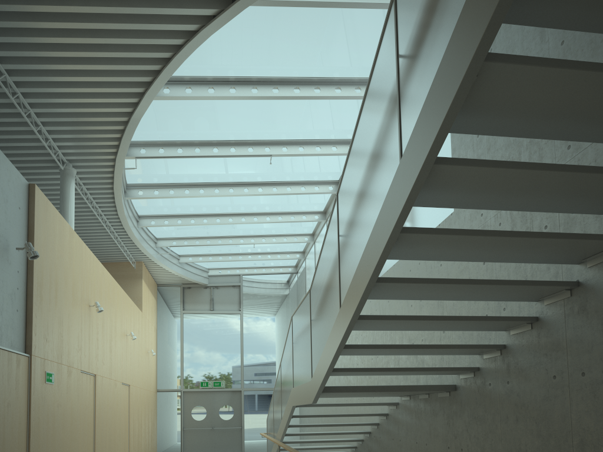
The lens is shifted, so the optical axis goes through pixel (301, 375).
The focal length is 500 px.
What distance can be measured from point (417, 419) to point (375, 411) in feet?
6.06

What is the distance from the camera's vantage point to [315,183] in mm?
10584

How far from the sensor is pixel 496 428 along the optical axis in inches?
182

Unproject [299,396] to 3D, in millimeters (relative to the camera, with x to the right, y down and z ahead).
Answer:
(-26, 257, 6214)

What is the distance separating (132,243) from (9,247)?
23.1 feet

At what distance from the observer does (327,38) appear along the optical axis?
20.6 ft

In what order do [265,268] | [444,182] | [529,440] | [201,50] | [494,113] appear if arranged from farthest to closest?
1. [265,268]
2. [201,50]
3. [529,440]
4. [444,182]
5. [494,113]

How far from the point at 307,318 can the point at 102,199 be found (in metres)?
5.91

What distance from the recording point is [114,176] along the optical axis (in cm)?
835

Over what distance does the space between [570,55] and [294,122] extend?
5.32 metres

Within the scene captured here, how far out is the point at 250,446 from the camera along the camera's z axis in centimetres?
1673

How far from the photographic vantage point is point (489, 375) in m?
4.74

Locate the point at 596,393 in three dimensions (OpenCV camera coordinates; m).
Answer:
(1.98, 0.12, 3.36)

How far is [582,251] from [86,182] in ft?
26.9

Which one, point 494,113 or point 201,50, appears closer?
point 494,113

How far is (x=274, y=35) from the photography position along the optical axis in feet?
20.1

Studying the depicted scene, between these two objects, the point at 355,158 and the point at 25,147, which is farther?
the point at 25,147

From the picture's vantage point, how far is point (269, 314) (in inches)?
676

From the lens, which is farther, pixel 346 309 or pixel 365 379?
pixel 365 379

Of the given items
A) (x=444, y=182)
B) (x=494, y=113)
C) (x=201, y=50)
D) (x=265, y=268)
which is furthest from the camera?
(x=265, y=268)

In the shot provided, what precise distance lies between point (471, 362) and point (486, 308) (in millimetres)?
584

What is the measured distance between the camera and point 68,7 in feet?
15.8

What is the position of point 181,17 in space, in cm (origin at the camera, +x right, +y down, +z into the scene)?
(-123, -369, 515)
